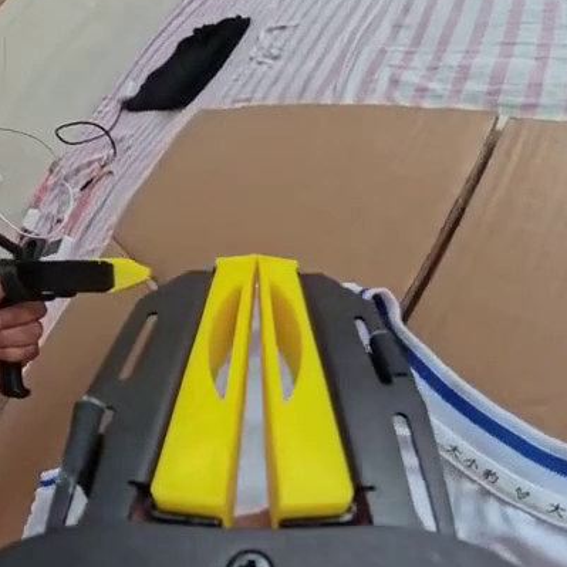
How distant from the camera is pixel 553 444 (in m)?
0.146

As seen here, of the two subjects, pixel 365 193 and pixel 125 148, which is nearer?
pixel 365 193

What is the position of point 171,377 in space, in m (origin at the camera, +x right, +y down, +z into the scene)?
(-0.023, 0.019, 0.078)

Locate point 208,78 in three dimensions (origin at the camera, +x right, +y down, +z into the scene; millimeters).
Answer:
(-131, -367, 652)

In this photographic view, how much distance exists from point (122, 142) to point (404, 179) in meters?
0.659

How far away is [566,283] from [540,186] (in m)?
0.061

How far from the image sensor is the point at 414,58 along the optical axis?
13.79 inches

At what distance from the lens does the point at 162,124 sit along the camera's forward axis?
65.8cm

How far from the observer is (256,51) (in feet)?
1.906

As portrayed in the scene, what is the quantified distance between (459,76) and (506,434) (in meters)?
0.292

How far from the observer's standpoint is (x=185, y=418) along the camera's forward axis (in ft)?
0.235

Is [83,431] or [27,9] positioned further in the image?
[27,9]

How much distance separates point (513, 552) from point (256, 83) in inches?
22.47

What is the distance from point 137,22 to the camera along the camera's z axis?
37.40 inches

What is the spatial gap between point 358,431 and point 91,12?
1.233 m

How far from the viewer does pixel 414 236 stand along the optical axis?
0.777ft

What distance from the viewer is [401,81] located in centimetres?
34.5

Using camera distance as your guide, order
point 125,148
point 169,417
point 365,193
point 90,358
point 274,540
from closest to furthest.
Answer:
point 274,540
point 169,417
point 365,193
point 90,358
point 125,148

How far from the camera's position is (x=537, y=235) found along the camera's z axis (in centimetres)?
18.9

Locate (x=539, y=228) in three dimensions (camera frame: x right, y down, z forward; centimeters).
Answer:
(13.8, -2.8, 19.0)

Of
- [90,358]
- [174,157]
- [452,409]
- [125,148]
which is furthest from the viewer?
[125,148]

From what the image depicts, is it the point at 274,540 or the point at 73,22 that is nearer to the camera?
the point at 274,540

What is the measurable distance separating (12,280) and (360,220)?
0.866ft
